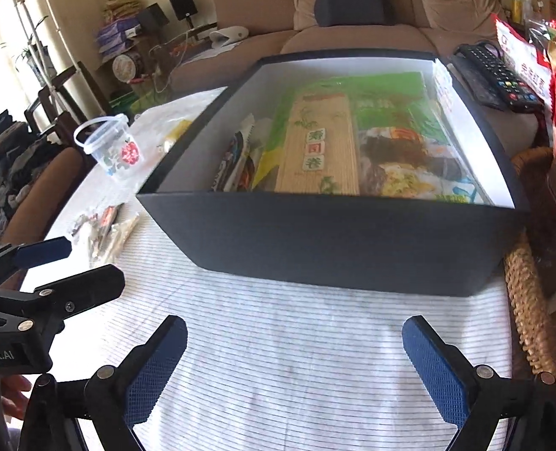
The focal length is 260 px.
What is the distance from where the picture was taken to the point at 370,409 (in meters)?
0.151

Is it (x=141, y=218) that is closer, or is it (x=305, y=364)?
(x=305, y=364)

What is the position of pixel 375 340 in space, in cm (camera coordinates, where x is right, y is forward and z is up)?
(7.8, 18.5, -9.2)

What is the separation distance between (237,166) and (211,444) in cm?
26.7

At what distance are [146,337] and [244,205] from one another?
7.81 inches

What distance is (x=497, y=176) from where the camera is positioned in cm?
13.4

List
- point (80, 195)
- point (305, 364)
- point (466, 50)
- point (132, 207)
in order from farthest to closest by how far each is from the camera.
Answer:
1. point (80, 195)
2. point (132, 207)
3. point (466, 50)
4. point (305, 364)

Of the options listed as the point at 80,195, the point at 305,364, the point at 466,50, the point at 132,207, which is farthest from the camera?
the point at 80,195

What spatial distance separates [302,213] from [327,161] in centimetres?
11.1

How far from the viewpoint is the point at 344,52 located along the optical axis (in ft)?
1.079

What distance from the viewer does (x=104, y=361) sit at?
22.9cm

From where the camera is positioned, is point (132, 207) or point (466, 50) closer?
point (466, 50)

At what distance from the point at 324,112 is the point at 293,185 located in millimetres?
125

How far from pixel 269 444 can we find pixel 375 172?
24.7cm

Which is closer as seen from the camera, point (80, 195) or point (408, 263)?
point (408, 263)

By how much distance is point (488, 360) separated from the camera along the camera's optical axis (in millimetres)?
139

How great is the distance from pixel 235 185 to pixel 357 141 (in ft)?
0.434

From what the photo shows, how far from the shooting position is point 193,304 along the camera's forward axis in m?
0.250

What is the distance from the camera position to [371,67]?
322mm

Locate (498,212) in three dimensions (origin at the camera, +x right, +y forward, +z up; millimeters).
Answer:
(114, 100, 9)

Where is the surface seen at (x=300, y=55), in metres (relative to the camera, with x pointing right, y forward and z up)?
(0.031, 0.351, 0.271)

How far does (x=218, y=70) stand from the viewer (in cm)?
100.0

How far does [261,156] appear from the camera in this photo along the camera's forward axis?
0.273 metres
